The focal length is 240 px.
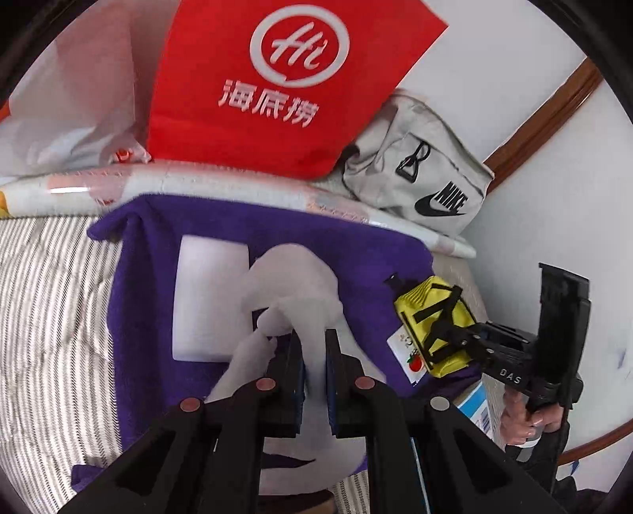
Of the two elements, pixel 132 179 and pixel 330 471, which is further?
pixel 132 179

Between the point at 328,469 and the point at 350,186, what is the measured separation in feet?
1.10

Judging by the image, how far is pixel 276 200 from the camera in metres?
0.20

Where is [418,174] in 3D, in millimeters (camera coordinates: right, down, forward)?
(146, -138, 294)

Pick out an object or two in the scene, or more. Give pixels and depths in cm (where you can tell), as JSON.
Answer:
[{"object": "grey Nike bag", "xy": [419, 170], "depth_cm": 29.2}, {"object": "white plastic bag", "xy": [75, 107]}, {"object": "white foam block", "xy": [206, 301], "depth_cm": 13.5}, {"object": "purple towel", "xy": [150, 301], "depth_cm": 13.4}, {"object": "rolled white mat", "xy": [198, 186], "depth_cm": 16.9}, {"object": "red bag", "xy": [277, 87], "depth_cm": 17.1}]

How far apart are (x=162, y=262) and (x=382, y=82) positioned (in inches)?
10.24

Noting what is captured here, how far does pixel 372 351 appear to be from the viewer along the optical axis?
0.22 meters

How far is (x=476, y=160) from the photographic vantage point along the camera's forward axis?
325 mm

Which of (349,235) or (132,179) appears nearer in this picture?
(132,179)

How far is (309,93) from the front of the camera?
7.23 inches

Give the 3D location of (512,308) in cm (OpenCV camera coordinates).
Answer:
(53.7, 9.1, 48.5)

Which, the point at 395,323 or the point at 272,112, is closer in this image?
the point at 272,112

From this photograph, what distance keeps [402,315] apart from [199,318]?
0.21m

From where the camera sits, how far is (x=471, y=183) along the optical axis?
347 millimetres

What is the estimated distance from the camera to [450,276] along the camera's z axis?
0.41 m

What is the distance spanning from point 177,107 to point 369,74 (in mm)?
184

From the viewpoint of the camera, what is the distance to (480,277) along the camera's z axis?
0.57 m

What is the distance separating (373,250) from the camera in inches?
10.72
